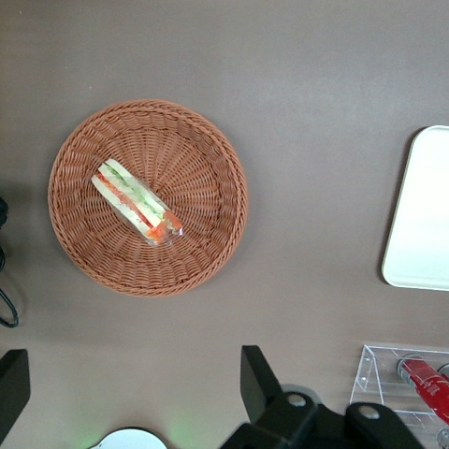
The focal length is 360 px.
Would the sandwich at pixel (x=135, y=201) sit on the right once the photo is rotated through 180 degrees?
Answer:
Yes.
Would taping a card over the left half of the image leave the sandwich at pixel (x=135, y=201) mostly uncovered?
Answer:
No.
